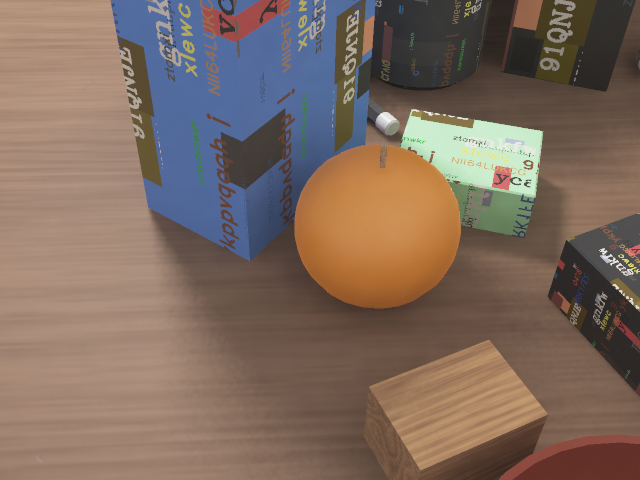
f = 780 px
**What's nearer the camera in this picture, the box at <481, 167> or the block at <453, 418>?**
Closer: the block

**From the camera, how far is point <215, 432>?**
Maybe 29.3 cm.

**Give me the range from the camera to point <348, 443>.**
Point <348, 443> sits about 29.0 cm away.

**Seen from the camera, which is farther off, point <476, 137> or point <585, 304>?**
Point <476, 137>, it's more distant.

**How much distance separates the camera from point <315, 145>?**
Roughly 36.4 cm.

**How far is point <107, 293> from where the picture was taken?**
Estimated at 34.2 cm.

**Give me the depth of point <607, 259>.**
It's about 31.1 cm away.

